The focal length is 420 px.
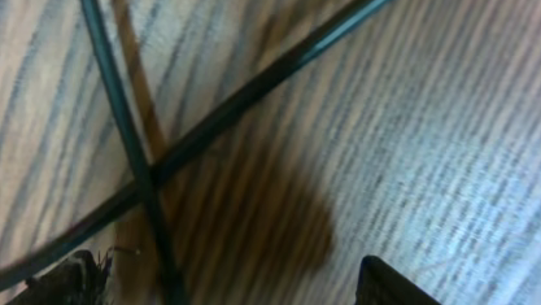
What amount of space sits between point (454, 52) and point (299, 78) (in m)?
0.036

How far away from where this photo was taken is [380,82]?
0.101 m

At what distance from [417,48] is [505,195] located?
0.043m

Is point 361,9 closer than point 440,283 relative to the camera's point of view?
Yes

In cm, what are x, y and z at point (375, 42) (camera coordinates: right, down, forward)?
(2.4, -2.6, 9.8)

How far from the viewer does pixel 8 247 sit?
109 millimetres

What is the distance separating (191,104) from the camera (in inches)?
3.96

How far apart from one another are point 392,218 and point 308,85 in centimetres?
4.0

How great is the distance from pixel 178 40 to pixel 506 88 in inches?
3.08

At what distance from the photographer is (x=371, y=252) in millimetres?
113

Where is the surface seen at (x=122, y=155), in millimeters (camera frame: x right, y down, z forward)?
(-37, 1, 103)

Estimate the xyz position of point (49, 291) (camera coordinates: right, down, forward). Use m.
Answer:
(-0.038, 0.024, 0.072)

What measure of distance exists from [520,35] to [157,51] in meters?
0.084

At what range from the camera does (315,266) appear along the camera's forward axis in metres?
0.113

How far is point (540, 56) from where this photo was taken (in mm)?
101

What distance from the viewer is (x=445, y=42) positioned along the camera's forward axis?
99 mm

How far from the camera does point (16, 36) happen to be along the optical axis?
9.4 cm

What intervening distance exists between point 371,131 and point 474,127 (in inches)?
0.96

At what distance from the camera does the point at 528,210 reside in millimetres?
111
